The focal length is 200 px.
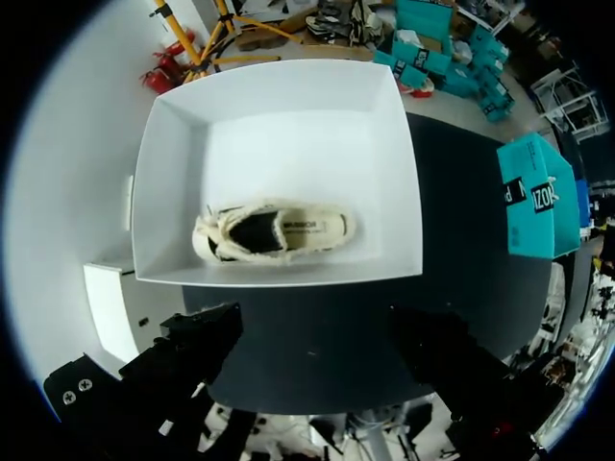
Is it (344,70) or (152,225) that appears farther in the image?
(152,225)

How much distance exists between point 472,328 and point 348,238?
0.411 metres

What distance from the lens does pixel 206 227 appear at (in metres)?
0.266

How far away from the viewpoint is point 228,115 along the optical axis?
1.060ft

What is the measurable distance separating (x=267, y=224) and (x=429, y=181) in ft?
1.024

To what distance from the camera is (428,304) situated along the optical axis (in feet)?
1.133

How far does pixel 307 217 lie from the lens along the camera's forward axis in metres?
0.313

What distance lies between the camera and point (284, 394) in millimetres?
345

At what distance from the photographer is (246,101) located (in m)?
0.288

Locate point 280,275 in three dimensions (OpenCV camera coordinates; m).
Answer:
(-0.041, 0.049, 0.248)

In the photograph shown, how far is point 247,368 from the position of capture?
343mm

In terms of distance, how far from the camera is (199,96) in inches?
9.58

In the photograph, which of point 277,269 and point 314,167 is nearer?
point 277,269

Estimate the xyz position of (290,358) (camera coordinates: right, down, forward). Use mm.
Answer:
(-44, 240, 344)

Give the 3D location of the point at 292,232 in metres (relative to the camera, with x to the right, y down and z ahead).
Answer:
(-0.032, -0.005, 0.318)

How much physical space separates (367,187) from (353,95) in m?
0.172

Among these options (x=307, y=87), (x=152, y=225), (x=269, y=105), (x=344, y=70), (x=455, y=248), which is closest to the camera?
(x=344, y=70)

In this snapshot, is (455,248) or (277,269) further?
(455,248)

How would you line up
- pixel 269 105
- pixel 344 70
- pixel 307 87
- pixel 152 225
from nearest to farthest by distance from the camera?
pixel 344 70 → pixel 152 225 → pixel 307 87 → pixel 269 105

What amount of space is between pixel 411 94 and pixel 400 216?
55.40 inches

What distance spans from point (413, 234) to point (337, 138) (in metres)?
0.225

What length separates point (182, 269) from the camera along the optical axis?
0.307 meters

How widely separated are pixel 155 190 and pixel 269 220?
0.663ft
